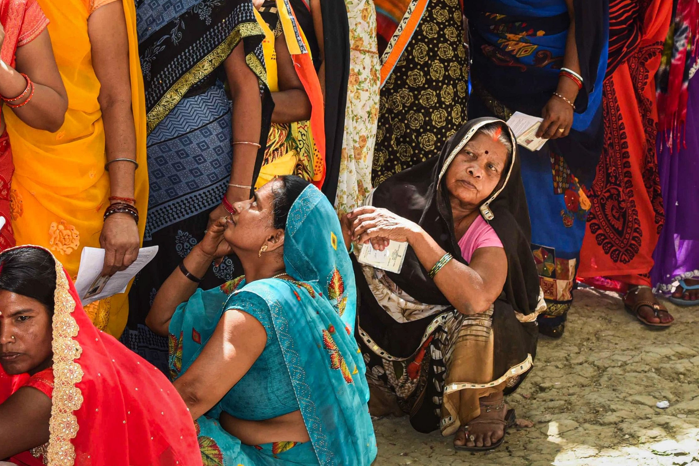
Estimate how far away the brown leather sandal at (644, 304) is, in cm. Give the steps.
Edge pixels: (631, 285), (663, 329)
True size ≈ 20.8 cm
Size in pixels = sqrt((663 - 631)^2 + (329 - 285)^2) = 54 px
Focal length ≈ 1050 px
Distance from the camera = focal length * true size / size in pixels = 1050 * 20.8 / 54 = 404.4 cm
